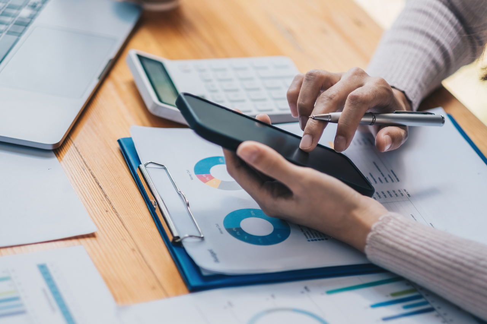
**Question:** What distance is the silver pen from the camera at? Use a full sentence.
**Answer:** Judging by eye, the silver pen is 0.474 m from the camera.

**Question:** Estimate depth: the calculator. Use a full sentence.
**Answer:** Relative to the camera, the calculator sits at a depth of 0.557 m.

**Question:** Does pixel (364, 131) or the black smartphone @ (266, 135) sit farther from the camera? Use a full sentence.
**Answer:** Out of pixel (364, 131) and the black smartphone @ (266, 135), the one further from the camera is pixel (364, 131).

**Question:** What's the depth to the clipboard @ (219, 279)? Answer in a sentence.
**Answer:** The camera's distance to the clipboard @ (219, 279) comes out to 0.380 m.

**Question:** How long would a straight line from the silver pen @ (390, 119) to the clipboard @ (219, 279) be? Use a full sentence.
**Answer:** The 3D distance between the silver pen @ (390, 119) and the clipboard @ (219, 279) comes to 0.214 m.

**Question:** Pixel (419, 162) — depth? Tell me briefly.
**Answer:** Pixel (419, 162) is at a depth of 0.520 m.

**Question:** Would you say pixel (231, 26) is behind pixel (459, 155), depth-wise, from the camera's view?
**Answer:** Yes.

